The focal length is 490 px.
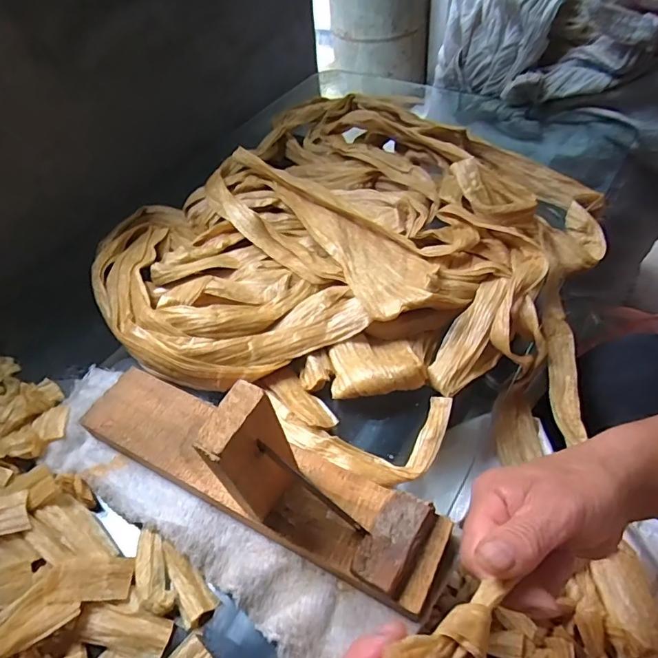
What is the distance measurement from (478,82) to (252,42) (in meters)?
0.338

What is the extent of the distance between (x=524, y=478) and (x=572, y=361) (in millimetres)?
180

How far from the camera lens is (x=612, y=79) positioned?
0.633 metres

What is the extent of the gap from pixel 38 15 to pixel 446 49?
549mm

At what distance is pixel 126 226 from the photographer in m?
0.535

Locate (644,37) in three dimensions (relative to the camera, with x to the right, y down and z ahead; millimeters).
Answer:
(370, -341, 575)

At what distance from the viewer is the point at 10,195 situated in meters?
0.493

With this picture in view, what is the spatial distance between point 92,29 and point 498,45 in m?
0.532

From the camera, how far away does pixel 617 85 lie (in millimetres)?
637

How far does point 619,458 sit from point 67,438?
1.259 feet

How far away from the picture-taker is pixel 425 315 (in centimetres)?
41.4

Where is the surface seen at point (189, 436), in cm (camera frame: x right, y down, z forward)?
(-10.4, 8.0, 36.6)

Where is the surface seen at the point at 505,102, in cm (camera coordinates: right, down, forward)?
(25.1, -32.2, 69.7)

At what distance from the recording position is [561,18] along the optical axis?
0.657 m

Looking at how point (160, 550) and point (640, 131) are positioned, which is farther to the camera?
point (640, 131)

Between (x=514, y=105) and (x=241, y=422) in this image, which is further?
(x=514, y=105)

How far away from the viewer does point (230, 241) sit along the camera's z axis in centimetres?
47.8

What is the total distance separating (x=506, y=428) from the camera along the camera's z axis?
442 millimetres

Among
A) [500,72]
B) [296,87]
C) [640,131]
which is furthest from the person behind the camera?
[296,87]

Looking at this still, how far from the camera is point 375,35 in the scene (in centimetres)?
157.2

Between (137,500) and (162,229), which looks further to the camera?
(162,229)

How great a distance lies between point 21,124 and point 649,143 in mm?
743

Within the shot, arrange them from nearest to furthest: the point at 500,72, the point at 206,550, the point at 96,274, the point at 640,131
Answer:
1. the point at 206,550
2. the point at 96,274
3. the point at 640,131
4. the point at 500,72
